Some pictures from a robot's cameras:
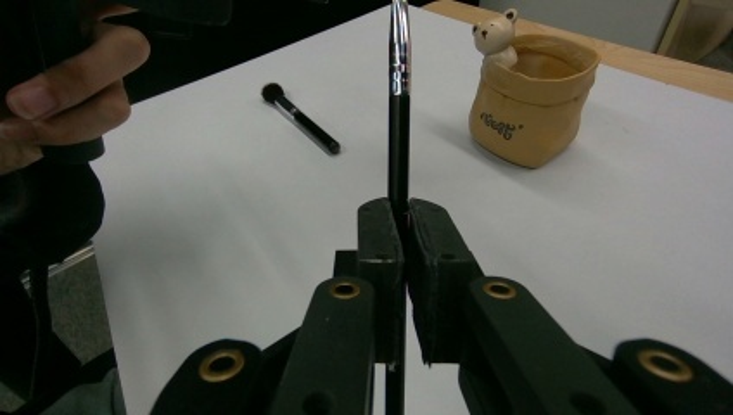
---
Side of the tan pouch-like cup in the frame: right.
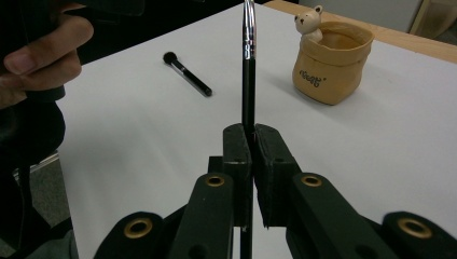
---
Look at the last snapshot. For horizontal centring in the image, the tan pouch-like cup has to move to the left.
